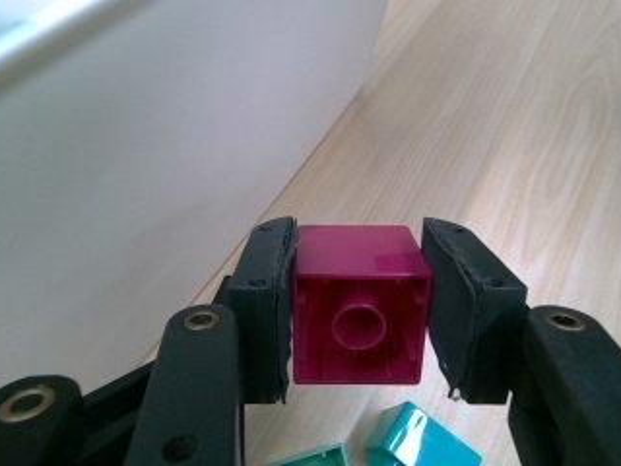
- depth of the spot at <610, 235>: 231 mm
- the spot at <214, 109> rearward offset from the magenta brick at <361, 311>: 22 mm
- d(the magenta brick at <361, 311>, the spot at <373, 214>): 137 mm
- viewer distance to the spot at <373, 422>: 176 mm
- the spot at <214, 109> distance from the spot at <373, 422>: 139 mm
- lens-to-spot at <373, 214> distance: 224 mm
